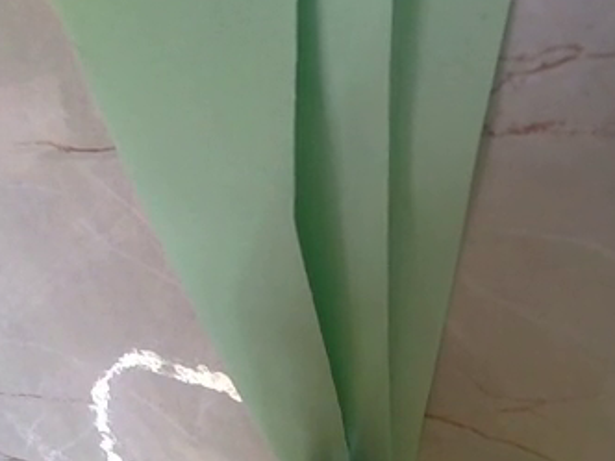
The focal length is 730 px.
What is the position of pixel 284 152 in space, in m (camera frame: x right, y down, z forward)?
(-0.002, -0.008, 0.071)

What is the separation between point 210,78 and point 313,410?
0.132 feet

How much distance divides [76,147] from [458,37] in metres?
0.05

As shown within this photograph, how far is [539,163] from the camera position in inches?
2.42

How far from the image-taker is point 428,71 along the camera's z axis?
0.201ft

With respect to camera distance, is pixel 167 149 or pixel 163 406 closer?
pixel 167 149

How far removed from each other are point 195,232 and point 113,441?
4.7cm

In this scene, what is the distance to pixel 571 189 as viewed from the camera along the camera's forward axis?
0.201 feet

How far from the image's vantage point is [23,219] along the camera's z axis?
97 mm

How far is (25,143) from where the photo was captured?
9.0cm

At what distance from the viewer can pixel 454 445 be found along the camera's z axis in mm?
80

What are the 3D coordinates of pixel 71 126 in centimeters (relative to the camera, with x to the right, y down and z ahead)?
(-2.7, -1.2, 8.5)

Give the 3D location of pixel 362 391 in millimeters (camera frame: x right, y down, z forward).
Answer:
(6, 18, 80)

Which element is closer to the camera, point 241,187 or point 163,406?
point 241,187

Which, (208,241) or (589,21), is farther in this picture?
(208,241)

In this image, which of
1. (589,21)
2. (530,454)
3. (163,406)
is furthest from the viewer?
(163,406)

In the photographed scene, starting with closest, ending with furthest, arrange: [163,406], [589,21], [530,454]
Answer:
[589,21] < [530,454] < [163,406]

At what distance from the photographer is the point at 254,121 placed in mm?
71

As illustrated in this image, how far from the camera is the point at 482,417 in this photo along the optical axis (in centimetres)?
7.7

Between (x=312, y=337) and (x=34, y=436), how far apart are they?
6.6cm

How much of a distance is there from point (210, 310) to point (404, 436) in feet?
0.09

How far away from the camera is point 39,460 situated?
0.412 ft
